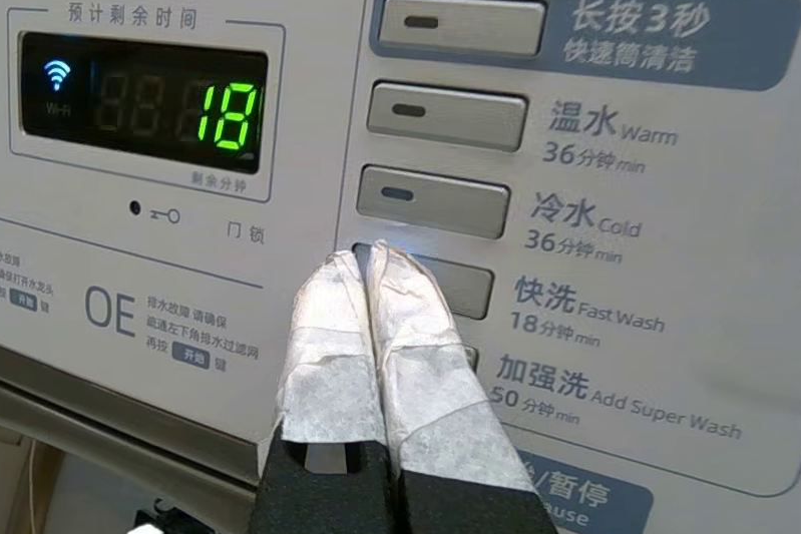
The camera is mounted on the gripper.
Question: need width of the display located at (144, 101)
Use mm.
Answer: Side to side, the width of the display located at (144, 101) is about 29mm.

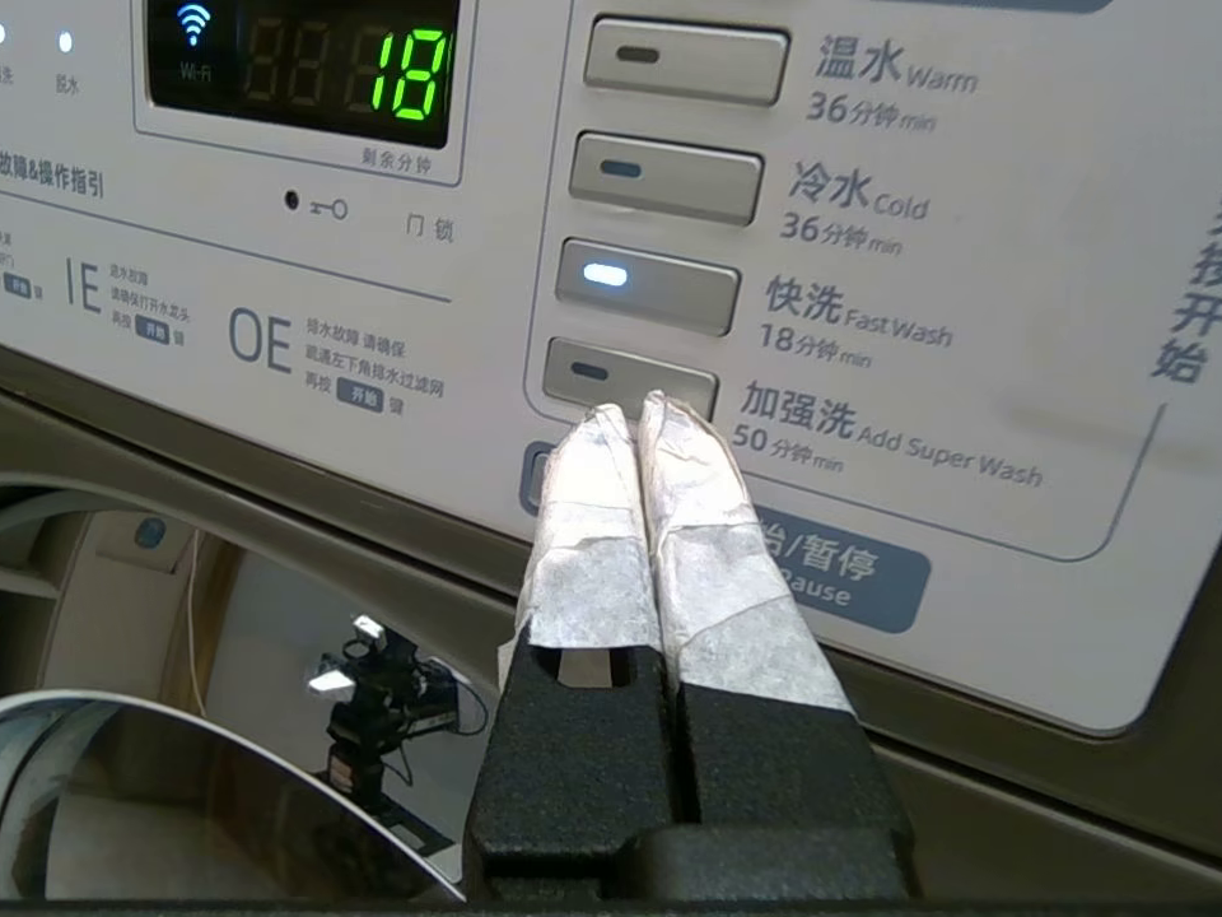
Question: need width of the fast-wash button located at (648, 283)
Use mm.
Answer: Side to side, the width of the fast-wash button located at (648, 283) is about 11mm.

